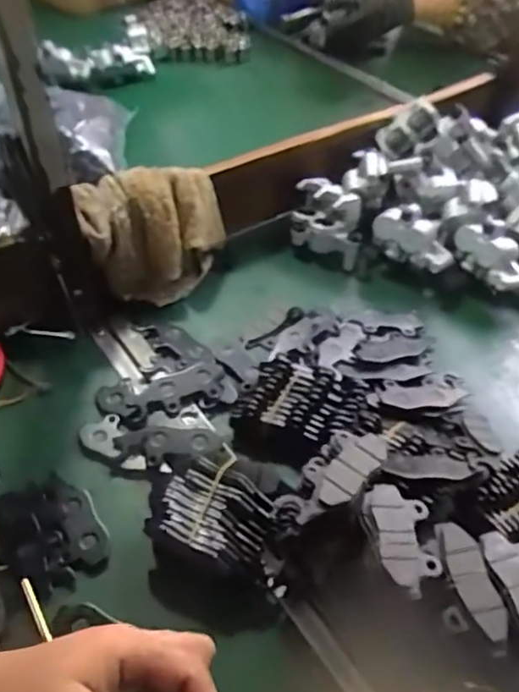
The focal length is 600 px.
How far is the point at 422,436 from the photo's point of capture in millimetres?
522

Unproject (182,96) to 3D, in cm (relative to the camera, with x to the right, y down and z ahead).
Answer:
(-13.8, -44.7, 108.0)

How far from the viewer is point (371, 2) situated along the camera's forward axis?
1116 millimetres

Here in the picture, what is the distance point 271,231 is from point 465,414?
32.6 cm

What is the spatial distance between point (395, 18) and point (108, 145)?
69.9 cm

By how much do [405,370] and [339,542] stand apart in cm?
21.6

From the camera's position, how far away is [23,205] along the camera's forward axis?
1.814 feet

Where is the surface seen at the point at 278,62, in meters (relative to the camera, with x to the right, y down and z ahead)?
(0.035, -0.539, 1.145)

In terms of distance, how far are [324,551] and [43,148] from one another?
15.36 inches

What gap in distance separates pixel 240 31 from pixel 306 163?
2.344 ft

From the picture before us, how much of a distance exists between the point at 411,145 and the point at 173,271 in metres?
0.374

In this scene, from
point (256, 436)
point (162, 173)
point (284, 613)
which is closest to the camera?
point (284, 613)

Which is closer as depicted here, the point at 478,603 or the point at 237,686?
the point at 478,603

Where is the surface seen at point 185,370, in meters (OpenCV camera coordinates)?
(-0.072, 0.024, 0.583)

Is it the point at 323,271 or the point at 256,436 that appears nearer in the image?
the point at 256,436

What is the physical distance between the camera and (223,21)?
130.4cm

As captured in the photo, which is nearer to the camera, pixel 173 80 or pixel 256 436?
pixel 256 436

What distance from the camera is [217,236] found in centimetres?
71.7

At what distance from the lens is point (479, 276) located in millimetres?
681

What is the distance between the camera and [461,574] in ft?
1.256

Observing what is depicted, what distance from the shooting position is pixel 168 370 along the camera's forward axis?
0.594 m

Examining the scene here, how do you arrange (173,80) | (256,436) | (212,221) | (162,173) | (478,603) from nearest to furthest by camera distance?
(478,603), (256,436), (162,173), (212,221), (173,80)

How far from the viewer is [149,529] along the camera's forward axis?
1.468 feet
